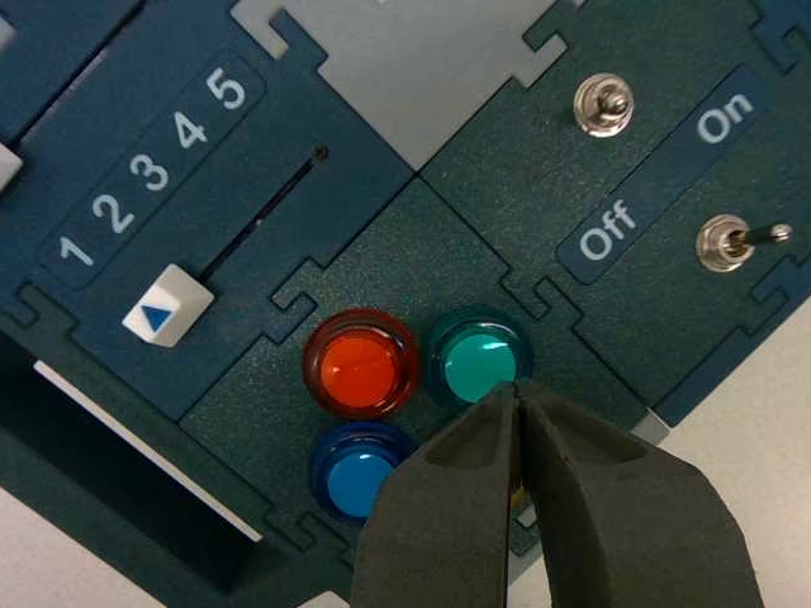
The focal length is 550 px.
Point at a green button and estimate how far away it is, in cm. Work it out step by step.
Pixel: (479, 360)
Endpoints: (447, 381), (508, 345)
Apparent size = sqrt((508 - 447)**2 + (381 - 345)**2) = 71 px
Real size ~ 2.0 cm
Depth = focal length * real size / apparent size = 550 * 2.0 / 71 = 15.5 cm
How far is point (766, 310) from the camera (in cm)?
16.5
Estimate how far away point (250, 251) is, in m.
0.148
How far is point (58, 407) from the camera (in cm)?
17.0
